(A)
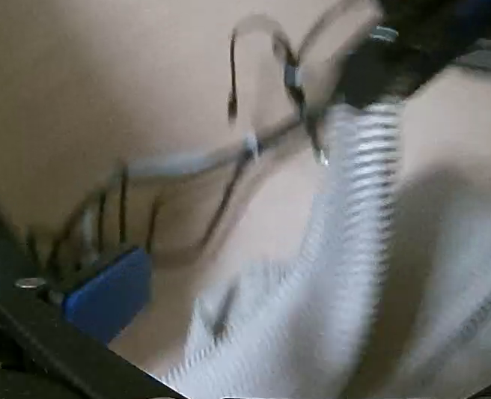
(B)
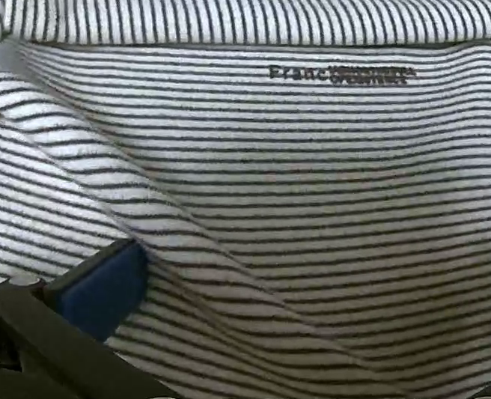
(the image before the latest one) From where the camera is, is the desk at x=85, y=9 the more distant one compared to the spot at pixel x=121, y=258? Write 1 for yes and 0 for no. 1
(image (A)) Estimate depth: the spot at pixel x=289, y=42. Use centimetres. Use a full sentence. Looking through the camera, the spot at pixel x=289, y=42 is about 49.5 centimeters away.
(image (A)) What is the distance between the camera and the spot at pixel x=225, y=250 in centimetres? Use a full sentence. Relative to the camera, the spot at pixel x=225, y=250 sits at a depth of 44.7 centimeters.
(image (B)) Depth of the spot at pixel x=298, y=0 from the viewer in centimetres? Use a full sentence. Along the camera's viewing axis, the spot at pixel x=298, y=0 is 20.1 centimeters out.
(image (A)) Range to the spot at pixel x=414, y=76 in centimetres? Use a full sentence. Measured from the camera, the spot at pixel x=414, y=76 is 14.6 centimeters away.
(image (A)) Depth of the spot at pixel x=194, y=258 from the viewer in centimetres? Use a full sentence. The range from the camera to the spot at pixel x=194, y=258 is 45.6 centimeters.
